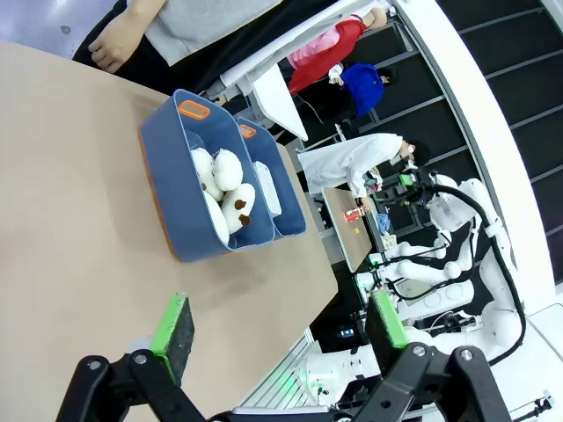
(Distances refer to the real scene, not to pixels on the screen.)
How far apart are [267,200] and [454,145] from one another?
4.291m

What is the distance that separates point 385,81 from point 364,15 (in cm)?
105.3

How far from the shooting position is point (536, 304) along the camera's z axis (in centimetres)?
341.2

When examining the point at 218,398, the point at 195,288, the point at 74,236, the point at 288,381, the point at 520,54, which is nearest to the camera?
the point at 74,236

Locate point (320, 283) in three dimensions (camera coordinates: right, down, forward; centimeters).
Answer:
(12.6, 21.7, 100.1)

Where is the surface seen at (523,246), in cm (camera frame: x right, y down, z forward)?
(337.6, 42.9, 351.8)

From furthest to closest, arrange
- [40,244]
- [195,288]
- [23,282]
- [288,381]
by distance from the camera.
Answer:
[288,381]
[195,288]
[40,244]
[23,282]

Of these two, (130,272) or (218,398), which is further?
(218,398)

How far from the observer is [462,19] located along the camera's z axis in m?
3.541

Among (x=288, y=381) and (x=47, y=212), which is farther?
(x=288, y=381)

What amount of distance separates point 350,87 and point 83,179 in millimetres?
2991

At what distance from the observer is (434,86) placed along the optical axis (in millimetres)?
4084

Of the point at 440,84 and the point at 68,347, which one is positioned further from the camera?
the point at 440,84

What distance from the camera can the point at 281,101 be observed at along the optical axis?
151.7 centimetres

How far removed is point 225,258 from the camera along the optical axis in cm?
59.5

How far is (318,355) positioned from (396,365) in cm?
101.8

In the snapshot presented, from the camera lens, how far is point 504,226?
3.650 metres

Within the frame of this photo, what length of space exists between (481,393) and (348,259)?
1905 mm

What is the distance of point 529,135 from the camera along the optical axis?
11.059ft

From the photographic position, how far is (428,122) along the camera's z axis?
420.0 cm

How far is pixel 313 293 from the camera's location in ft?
3.017

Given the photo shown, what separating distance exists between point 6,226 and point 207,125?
0.448 metres

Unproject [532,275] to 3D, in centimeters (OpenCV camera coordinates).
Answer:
(355.0, 84.6, 345.1)
